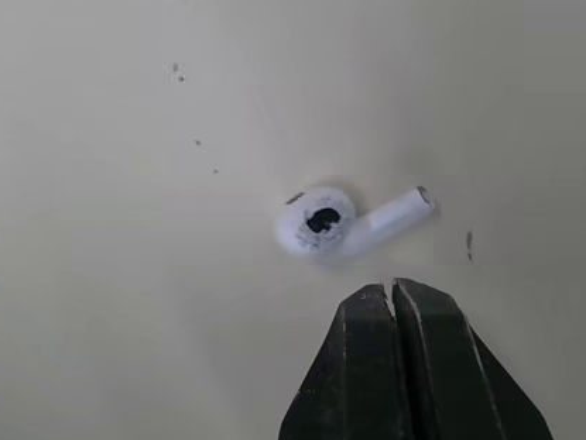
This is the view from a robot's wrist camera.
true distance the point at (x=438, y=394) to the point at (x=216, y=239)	6.3cm
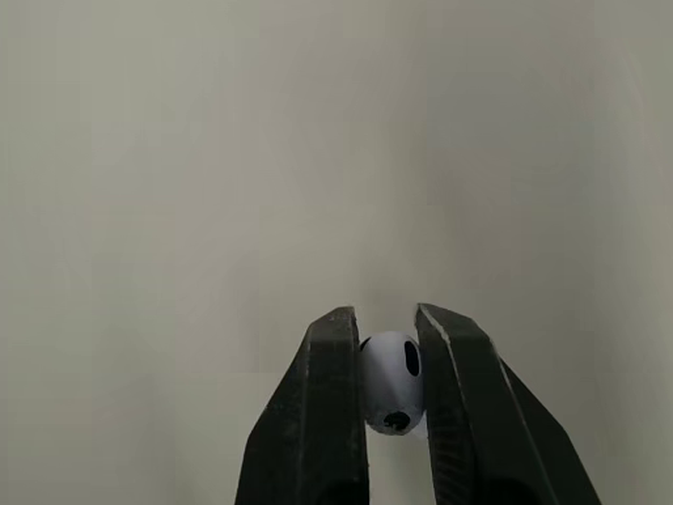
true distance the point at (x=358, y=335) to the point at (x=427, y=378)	1.4cm
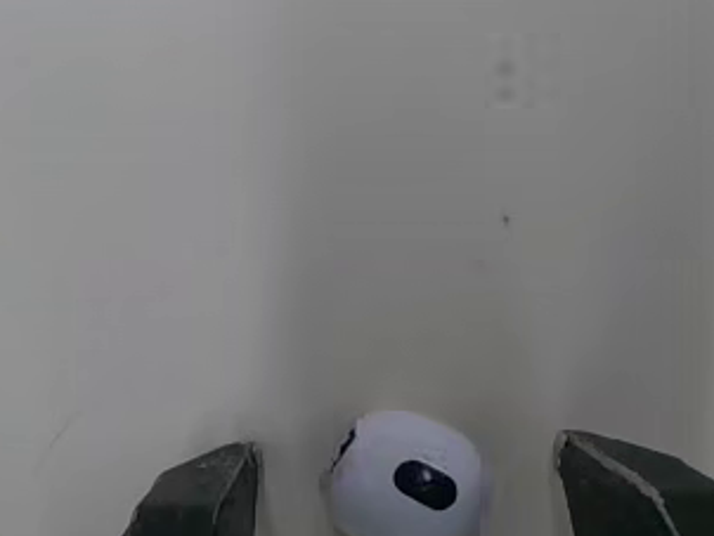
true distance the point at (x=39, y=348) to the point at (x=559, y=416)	5.8cm
